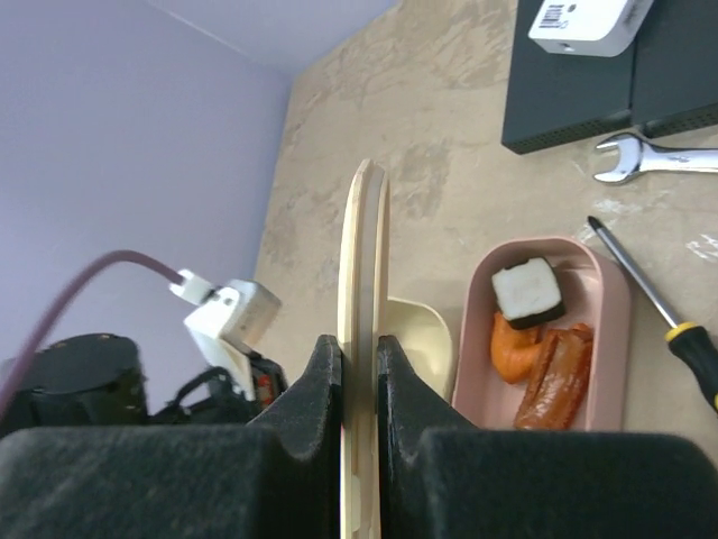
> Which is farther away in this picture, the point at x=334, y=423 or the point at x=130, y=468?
point at x=334, y=423
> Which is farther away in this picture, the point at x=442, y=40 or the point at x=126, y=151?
point at x=126, y=151
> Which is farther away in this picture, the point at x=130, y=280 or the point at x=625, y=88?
point at x=130, y=280
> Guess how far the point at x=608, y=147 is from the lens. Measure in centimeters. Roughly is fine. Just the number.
33
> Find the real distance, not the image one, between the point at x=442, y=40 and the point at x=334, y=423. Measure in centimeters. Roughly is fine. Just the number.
50
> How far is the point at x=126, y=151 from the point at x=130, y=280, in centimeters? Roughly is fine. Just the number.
18
